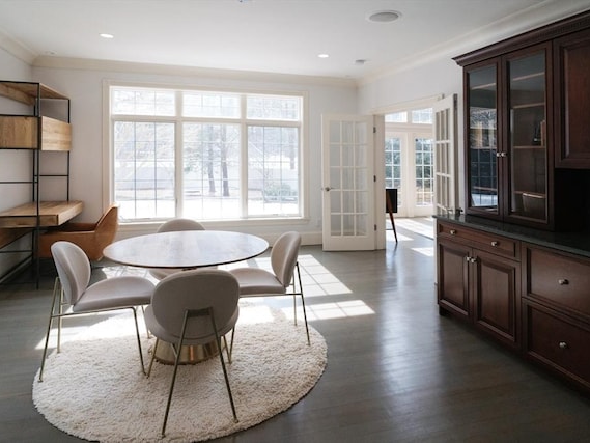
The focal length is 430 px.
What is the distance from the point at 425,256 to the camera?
6045mm

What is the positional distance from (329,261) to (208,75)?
314 centimetres

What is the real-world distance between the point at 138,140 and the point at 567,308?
5.38m

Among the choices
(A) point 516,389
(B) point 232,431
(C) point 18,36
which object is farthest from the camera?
(C) point 18,36

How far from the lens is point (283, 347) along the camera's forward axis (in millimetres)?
2923

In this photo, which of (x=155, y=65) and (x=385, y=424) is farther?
(x=155, y=65)

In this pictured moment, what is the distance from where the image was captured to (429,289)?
4404 millimetres

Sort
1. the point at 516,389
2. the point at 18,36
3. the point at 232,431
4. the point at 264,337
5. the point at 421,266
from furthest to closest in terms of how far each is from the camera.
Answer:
the point at 421,266, the point at 18,36, the point at 264,337, the point at 516,389, the point at 232,431

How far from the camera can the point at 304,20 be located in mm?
3974

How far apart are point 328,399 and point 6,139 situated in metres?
3.99

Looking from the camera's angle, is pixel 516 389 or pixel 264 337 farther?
pixel 264 337

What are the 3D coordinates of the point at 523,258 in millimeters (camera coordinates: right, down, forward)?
(1412, 231, 2683)

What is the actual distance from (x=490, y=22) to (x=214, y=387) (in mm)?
3939

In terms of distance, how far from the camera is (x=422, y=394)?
236cm

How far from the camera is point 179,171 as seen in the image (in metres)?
6.08

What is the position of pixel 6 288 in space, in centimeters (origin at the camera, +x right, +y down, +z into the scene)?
(-297, 69, 428)

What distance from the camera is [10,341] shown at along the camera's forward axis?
3.01m

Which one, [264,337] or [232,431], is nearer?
[232,431]

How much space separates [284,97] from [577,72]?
14.7 feet

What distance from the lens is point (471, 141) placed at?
3582mm

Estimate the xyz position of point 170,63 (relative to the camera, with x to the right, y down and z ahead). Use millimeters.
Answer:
(-1685, -2133, 5701)

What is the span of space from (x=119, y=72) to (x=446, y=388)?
5453 millimetres

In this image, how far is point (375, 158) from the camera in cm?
652
